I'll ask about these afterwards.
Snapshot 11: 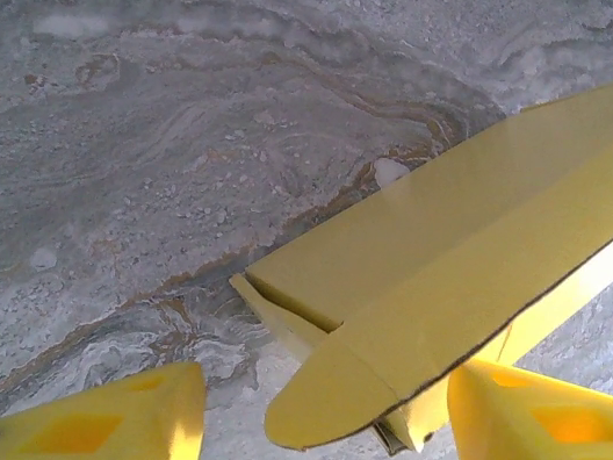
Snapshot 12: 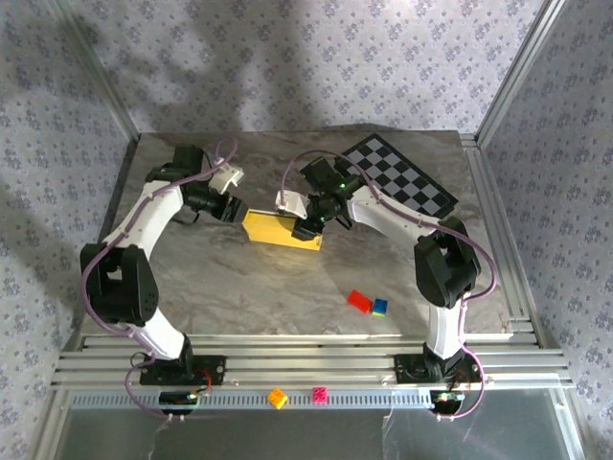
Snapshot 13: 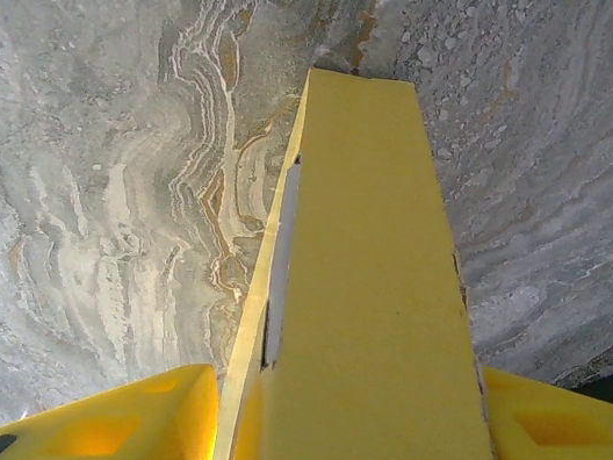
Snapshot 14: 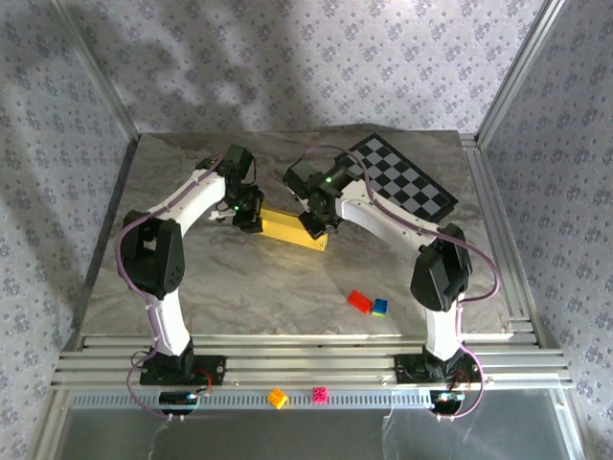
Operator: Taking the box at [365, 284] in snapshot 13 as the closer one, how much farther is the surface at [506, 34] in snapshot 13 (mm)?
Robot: Around 47 mm
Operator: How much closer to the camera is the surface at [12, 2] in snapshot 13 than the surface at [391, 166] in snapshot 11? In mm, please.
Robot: 151 mm
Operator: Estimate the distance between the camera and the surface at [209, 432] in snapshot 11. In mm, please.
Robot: Around 222 mm
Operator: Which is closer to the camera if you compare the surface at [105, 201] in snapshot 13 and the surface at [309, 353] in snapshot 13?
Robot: The surface at [309, 353] in snapshot 13
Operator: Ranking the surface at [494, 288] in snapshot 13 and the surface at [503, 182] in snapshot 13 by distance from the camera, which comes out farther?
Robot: The surface at [494, 288] in snapshot 13
